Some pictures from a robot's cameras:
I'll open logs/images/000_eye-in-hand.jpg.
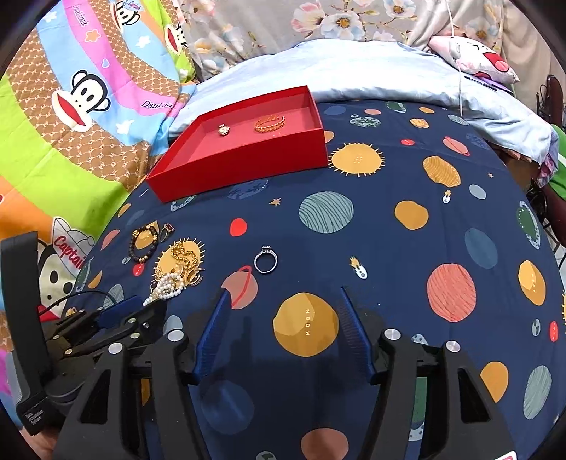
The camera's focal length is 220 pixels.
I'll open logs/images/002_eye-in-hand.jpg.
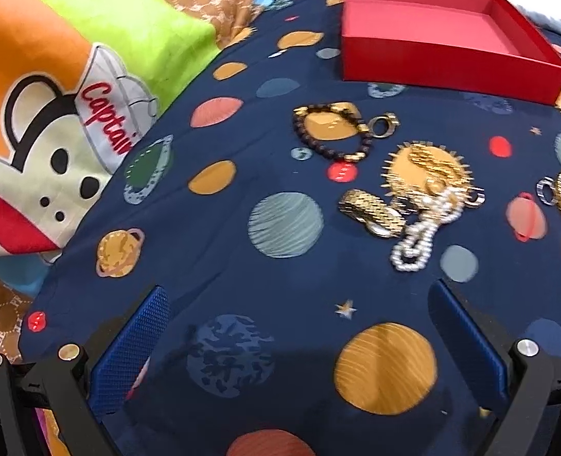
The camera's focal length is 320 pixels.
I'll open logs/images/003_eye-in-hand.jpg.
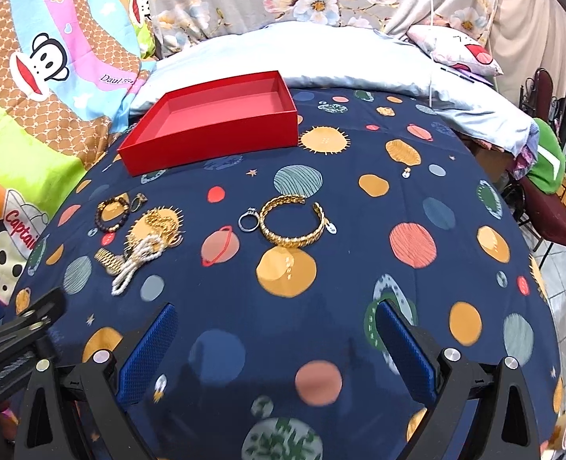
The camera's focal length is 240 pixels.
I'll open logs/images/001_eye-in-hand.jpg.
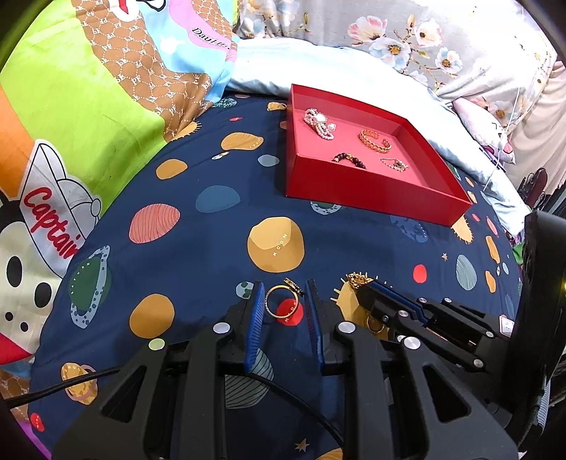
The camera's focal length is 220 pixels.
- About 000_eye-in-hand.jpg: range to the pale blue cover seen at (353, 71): 0.440 m
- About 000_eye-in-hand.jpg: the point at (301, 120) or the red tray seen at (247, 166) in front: the red tray seen at (247, 166)
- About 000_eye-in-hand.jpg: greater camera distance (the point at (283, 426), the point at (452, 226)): the point at (452, 226)
